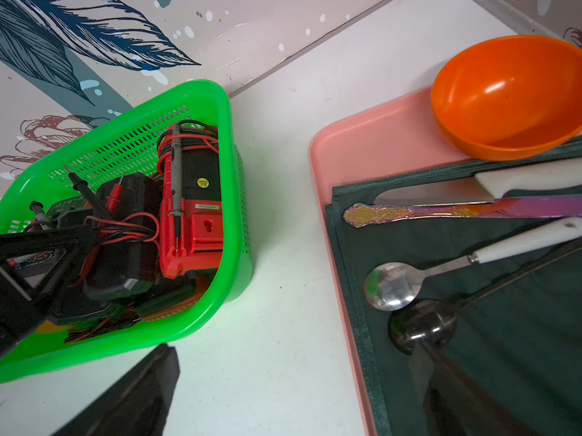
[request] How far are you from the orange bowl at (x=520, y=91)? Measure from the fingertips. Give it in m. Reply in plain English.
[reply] The distance from the fingertips to the orange bowl at (x=520, y=91) is 0.286m.
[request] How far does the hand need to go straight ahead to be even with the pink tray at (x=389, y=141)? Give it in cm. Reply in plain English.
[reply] The axial distance from the jaws to the pink tray at (x=389, y=141) is 22.9cm.
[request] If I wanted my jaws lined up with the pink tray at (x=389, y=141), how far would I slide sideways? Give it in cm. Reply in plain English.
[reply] I need to move sideways to line up with the pink tray at (x=389, y=141), and the move is 11.0cm to the right.
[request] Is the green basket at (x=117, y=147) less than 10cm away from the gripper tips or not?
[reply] No.
